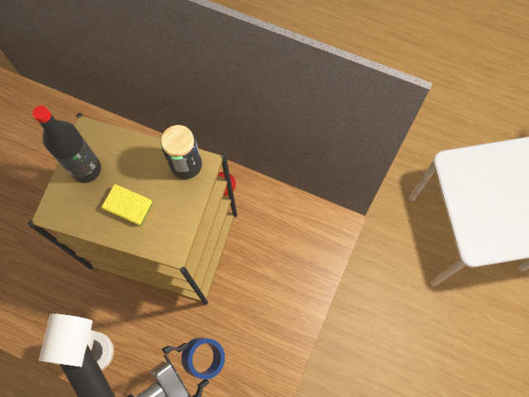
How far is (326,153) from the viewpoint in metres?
2.09

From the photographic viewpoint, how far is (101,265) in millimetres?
1861

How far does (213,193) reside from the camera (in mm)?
1593

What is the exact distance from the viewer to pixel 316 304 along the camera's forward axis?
6.005 ft

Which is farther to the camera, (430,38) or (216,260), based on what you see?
(430,38)

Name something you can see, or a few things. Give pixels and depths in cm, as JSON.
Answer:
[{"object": "jar", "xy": [181, 151], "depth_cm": 129.4}]

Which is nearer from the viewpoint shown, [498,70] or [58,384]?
[58,384]

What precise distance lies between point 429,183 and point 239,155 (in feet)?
2.81

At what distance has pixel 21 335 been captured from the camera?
1.81 m

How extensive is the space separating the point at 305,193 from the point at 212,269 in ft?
1.28

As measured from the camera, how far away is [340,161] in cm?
210.2

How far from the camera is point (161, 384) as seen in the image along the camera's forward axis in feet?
4.58

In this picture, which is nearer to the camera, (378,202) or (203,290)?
(203,290)

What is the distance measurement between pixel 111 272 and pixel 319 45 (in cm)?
94.3

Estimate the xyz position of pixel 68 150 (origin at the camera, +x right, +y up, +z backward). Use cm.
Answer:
(-41.9, 10.3, -126.2)

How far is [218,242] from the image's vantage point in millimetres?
1880

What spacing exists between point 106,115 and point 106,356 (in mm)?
814

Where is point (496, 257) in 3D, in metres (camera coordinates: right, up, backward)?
(0.802, -0.204, -2.043)
